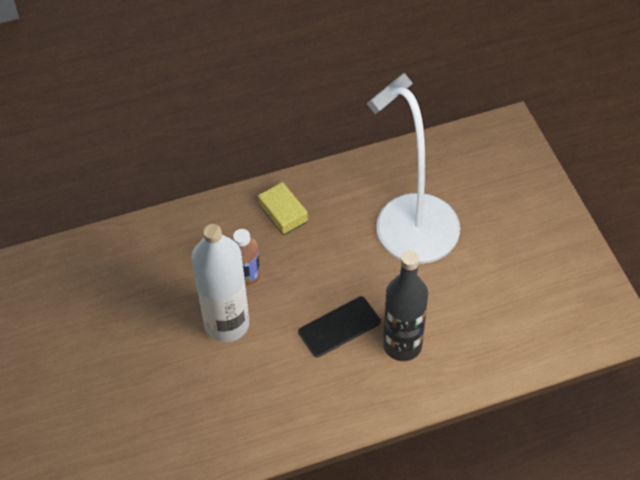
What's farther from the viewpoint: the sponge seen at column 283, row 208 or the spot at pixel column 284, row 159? The spot at pixel column 284, row 159
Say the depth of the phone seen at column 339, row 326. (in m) ~2.31 meters
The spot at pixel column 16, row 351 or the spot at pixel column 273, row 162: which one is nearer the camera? The spot at pixel column 16, row 351
